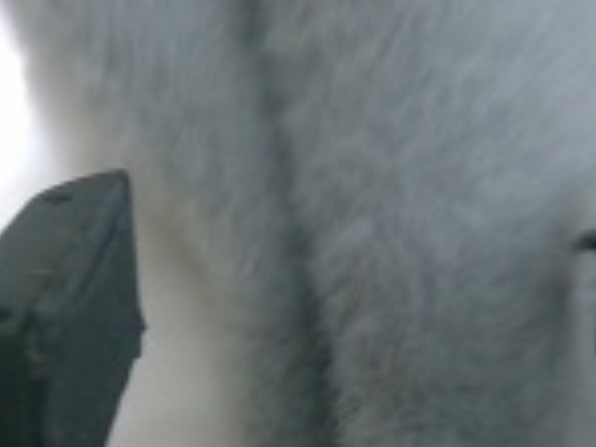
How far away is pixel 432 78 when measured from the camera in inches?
4.32

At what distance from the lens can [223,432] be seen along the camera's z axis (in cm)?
16.1

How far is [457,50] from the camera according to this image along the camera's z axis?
108mm

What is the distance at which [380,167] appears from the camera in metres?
0.107

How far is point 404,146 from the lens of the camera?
0.351ft

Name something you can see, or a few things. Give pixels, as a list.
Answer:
- mitten (432,271)

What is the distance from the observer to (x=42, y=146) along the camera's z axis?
0.539 ft

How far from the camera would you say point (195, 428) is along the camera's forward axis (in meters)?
0.161
